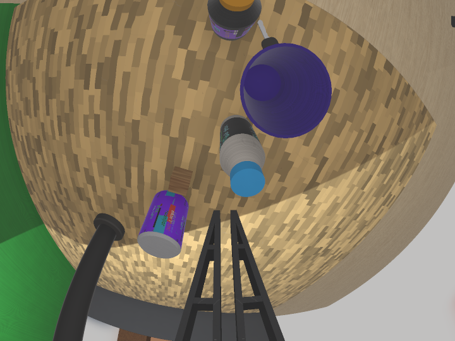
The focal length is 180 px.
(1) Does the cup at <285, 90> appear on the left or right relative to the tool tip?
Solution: Right
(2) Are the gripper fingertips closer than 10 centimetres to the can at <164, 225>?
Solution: No
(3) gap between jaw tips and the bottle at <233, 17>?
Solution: 6.5 inches
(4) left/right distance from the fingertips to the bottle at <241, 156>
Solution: 0.6 inches to the right
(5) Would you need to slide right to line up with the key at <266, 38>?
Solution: Yes
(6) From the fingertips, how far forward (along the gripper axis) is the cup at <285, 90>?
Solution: 6.2 inches
